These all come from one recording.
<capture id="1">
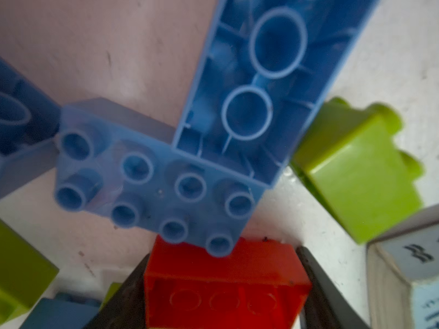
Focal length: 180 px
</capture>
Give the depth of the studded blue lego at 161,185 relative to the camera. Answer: Roughly 5.7 centimeters
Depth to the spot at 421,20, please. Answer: Roughly 6.3 centimeters
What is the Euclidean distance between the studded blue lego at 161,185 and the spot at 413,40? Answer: Roughly 9.5 centimeters
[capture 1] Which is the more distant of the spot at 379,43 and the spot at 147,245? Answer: The spot at 147,245
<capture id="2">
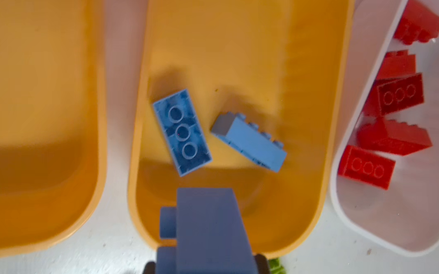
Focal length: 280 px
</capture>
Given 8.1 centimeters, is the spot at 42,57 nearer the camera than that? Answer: No
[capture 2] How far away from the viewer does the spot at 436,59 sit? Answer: Roughly 37.4 centimeters
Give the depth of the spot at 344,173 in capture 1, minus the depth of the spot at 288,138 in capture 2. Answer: -23.7 centimeters
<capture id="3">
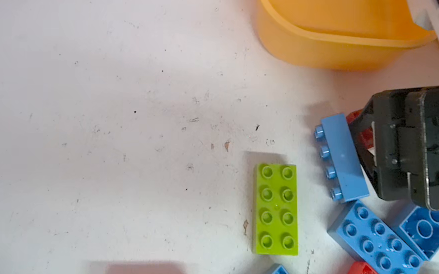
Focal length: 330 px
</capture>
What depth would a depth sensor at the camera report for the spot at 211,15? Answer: Roughly 31.9 centimeters
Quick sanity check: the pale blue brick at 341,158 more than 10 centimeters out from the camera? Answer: Yes
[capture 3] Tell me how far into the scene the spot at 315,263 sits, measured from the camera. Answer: Roughly 26.5 centimeters
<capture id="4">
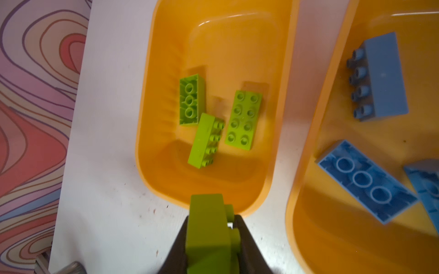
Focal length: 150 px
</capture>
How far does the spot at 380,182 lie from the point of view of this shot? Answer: Roughly 13.3 centimeters
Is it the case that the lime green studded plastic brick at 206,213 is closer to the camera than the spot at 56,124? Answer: Yes
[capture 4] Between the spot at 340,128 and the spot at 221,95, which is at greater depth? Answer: The spot at 221,95
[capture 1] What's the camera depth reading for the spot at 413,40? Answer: Roughly 6.5 centimeters
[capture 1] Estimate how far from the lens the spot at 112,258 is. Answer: Roughly 9.3 centimeters
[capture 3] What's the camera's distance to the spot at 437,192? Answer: Roughly 18.6 centimeters
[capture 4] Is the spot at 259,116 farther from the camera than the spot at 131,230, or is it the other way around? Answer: The spot at 131,230
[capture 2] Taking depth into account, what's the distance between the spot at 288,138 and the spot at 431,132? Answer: Roughly 19.0 centimeters
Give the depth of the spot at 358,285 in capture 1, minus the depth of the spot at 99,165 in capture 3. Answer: -16.5 centimeters
